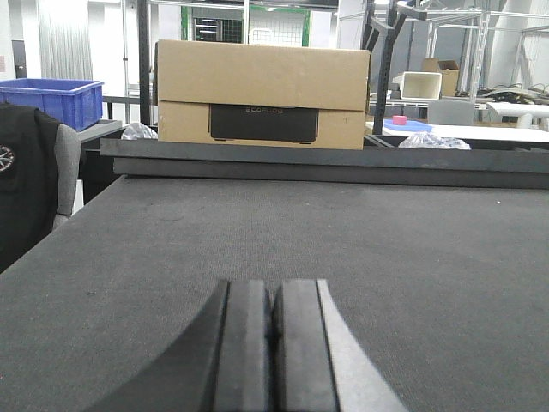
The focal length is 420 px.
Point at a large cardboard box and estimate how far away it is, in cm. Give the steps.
Pixel: (262, 95)
Edge pixels: (155, 90), (366, 99)
Apparent size = √((366 − 155)² + (99 − 90)²) = 211 px
Physical size ≈ 47.1 cm
Distance = focal length × physical size ÷ apparent size = 420 × 47.1 ÷ 211 = 93.8 cm
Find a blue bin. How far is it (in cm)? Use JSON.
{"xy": [61, 99], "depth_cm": 147.6}
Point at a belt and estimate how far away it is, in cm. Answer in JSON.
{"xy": [343, 231], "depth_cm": 64.2}
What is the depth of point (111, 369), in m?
0.332
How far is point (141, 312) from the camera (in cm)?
41.1
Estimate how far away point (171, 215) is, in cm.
70.0
